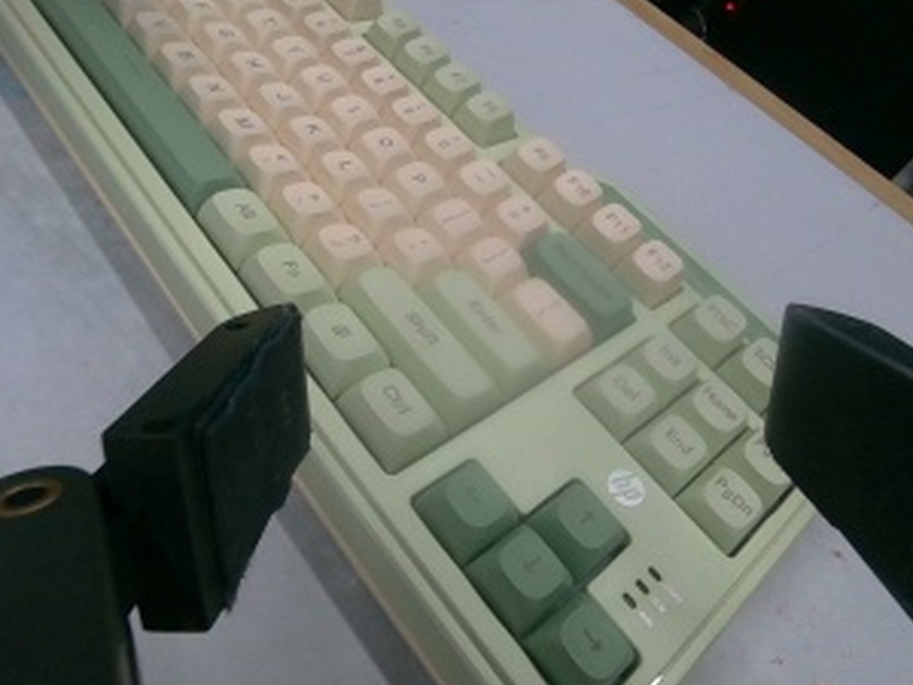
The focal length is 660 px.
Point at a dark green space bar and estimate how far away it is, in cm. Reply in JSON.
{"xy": [190, 159], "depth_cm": 18.8}
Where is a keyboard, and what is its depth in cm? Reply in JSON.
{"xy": [555, 500], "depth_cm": 15.7}
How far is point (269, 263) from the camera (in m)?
0.17
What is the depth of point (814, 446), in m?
0.09
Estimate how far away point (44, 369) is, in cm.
16.3
